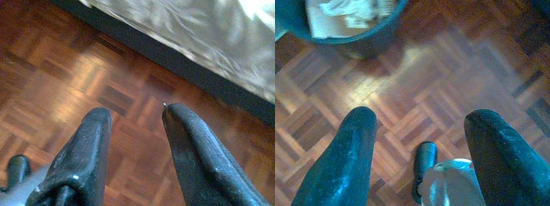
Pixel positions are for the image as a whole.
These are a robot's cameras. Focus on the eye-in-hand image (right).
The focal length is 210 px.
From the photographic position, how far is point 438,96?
666mm

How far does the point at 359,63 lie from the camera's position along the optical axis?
65.8cm

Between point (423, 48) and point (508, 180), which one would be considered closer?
point (508, 180)

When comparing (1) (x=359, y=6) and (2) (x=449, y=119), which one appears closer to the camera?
(1) (x=359, y=6)

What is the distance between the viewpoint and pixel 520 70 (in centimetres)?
67.1

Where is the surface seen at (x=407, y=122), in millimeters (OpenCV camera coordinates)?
(-17, 63, 662)

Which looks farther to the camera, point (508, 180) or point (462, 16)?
point (462, 16)

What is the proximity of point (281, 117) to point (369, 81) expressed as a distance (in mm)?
309

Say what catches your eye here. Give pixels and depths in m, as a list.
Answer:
- dark bin [344,32]: 0.520 m

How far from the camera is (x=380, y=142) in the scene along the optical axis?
0.66 meters

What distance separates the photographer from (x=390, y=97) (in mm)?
663

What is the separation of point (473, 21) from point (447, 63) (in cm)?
16.0

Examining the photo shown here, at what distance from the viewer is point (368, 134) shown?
7.9cm

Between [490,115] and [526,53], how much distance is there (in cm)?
69.0

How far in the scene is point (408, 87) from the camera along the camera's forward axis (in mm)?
665

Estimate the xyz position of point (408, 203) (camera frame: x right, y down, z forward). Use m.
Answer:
(-0.012, 0.326, 0.651)

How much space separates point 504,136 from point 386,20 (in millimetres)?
372

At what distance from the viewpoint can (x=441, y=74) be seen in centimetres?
66.7
